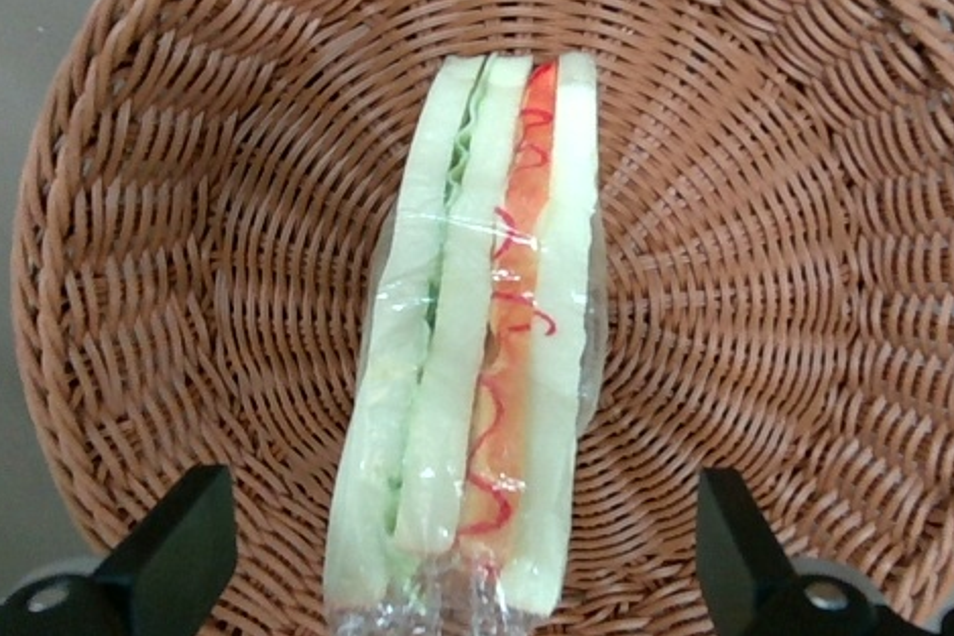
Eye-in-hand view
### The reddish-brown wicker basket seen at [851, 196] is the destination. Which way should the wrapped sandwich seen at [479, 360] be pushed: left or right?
right

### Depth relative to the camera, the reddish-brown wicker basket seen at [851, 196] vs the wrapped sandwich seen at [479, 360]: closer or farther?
farther

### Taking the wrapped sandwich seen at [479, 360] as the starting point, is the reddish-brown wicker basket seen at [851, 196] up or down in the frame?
up

